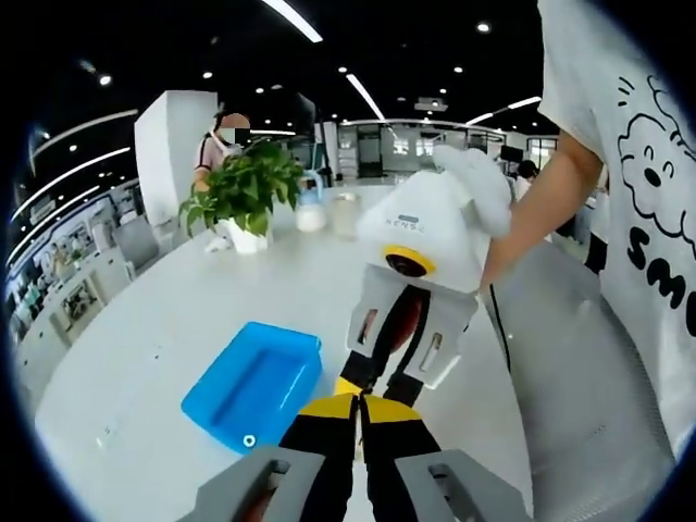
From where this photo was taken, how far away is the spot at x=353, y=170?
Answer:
It's 5332 mm away.
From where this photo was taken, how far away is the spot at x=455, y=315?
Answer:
It's 141 mm away.
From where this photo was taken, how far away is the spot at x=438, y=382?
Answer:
It's 135 mm away.
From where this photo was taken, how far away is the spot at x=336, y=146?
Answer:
It's 5109 mm away.
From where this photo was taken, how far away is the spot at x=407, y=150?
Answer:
It's 5105 mm away.
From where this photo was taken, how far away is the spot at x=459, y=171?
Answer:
It's 96 mm away.
